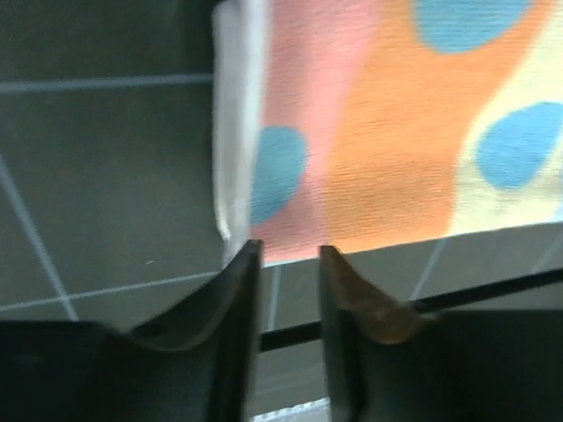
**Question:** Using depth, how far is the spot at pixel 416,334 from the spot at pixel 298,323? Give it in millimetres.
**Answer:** 243 mm

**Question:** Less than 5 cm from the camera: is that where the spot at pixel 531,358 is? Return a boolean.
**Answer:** true

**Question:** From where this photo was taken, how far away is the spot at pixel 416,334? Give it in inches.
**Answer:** 1.6 in

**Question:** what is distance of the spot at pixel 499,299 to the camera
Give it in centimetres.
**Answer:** 33.5 cm

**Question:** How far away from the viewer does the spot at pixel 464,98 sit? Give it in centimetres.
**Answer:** 14.9 cm

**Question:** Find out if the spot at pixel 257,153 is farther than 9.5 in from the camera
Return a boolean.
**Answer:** false

